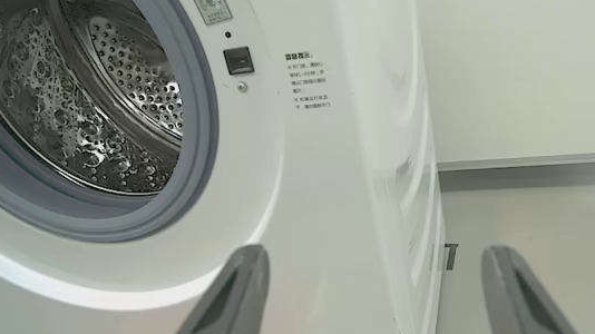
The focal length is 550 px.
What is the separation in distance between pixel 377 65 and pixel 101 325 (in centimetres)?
40.6

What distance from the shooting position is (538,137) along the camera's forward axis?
1006 millimetres

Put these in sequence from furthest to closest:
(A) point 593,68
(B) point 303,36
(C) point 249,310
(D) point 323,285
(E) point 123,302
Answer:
(A) point 593,68 > (E) point 123,302 > (D) point 323,285 > (B) point 303,36 > (C) point 249,310

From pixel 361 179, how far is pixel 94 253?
0.312m

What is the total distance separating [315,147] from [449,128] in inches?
26.25

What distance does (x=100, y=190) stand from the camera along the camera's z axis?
0.650 metres

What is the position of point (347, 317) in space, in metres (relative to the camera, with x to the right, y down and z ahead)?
(0.046, 0.145, 0.515)

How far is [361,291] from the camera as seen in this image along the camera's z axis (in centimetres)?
49.8

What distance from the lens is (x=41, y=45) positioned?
2.164 ft

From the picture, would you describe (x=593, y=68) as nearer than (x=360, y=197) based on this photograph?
No

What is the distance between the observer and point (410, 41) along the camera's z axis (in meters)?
0.717

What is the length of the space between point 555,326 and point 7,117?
0.642 m

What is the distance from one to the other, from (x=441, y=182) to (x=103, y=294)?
82.5 centimetres

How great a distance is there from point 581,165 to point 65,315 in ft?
3.364

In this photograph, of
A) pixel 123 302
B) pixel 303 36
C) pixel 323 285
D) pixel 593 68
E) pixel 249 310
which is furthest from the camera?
pixel 593 68

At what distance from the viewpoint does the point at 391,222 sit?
19.94 inches

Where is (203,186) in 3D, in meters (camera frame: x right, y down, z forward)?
(-0.088, 0.018, 0.516)

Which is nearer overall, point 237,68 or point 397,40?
point 237,68

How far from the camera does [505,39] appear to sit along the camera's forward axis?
37.80 inches

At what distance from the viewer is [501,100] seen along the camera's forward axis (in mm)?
1001

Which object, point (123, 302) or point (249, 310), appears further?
point (123, 302)

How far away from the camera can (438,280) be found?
2.652 ft

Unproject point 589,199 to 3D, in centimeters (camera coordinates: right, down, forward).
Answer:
(55.4, 5.7, 99.7)
